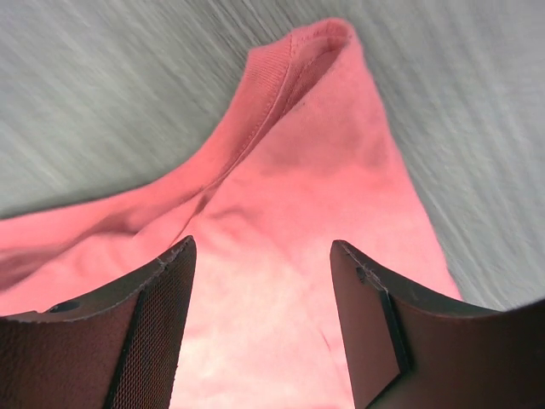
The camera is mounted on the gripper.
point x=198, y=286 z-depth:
21 cm
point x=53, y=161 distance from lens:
17 cm
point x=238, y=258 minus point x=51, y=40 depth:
6 cm
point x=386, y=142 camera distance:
18 cm
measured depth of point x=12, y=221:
18 cm
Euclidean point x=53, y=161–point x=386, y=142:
17 cm
